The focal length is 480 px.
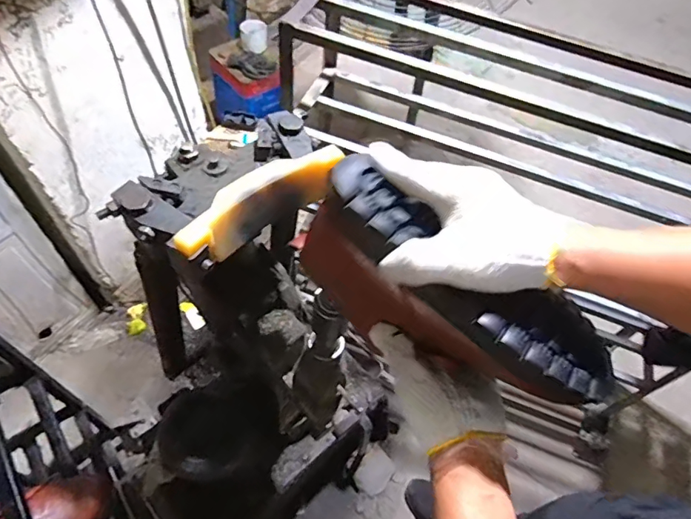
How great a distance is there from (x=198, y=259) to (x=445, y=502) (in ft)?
1.05

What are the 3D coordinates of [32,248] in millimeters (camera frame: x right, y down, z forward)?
(-750, -26, 1153)

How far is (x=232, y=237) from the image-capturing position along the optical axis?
498mm

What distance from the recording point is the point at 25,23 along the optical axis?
0.84 meters

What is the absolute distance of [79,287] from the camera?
1.37 meters

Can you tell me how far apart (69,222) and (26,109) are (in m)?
0.31

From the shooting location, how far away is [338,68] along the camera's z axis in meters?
1.05

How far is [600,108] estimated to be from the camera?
0.80 m

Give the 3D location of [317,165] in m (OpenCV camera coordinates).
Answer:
(-0.031, -0.103, 0.530)

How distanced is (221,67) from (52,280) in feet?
2.96

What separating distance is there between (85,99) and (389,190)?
35.40 inches

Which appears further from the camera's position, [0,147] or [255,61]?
[255,61]

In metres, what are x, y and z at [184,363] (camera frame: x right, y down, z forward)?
(-0.314, 0.203, 0.938)

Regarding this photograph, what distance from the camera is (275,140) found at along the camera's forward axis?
1.932 feet

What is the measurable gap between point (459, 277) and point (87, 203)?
3.440ft

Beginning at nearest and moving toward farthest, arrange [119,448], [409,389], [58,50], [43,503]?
[409,389]
[43,503]
[58,50]
[119,448]

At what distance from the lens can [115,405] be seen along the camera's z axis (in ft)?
4.44

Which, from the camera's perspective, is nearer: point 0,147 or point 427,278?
point 427,278

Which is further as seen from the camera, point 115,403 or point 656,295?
point 115,403

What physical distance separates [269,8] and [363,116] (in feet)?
5.07

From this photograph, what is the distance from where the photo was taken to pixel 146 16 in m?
1.05

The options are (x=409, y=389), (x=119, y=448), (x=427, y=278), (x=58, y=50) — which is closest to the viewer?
(x=427, y=278)

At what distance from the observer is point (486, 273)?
1.139 feet
